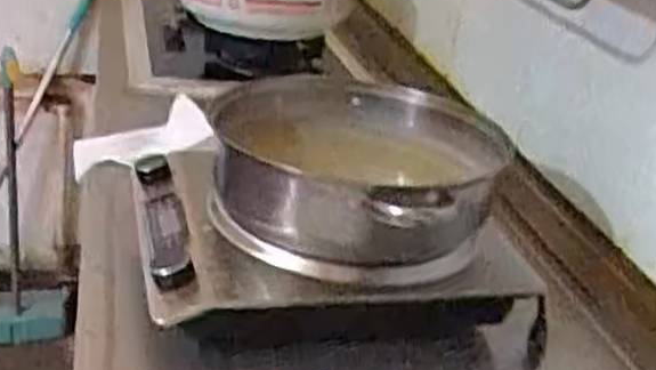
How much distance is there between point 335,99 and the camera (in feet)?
3.334

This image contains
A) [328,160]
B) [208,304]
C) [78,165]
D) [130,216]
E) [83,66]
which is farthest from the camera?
[83,66]

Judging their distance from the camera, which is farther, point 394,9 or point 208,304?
point 394,9

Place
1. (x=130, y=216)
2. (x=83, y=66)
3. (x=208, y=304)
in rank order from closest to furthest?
1. (x=208, y=304)
2. (x=130, y=216)
3. (x=83, y=66)

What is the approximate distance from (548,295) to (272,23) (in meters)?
0.817

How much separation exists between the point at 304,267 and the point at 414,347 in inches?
5.31

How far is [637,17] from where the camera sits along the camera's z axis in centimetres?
89.5

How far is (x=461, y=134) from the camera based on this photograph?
1045mm

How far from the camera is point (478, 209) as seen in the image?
84.5cm

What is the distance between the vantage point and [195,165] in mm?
1013

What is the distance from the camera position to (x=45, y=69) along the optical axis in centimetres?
205.2

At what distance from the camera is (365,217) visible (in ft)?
2.543

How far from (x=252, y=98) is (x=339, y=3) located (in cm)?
59.0

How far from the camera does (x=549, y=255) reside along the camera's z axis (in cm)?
86.2

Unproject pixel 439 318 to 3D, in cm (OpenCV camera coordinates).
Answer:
(10.9, 13.0, 83.6)

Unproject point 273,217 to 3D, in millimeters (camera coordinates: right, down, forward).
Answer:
(-52, 31, 805)

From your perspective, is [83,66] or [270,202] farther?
[83,66]

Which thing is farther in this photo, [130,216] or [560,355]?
[130,216]

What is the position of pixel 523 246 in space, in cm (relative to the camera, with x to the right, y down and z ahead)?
(19.5, 6.1, 85.5)

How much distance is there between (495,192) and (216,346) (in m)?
0.315

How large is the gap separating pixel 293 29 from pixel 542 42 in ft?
1.950

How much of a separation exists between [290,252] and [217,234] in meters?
0.131

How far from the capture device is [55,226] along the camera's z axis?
2145mm
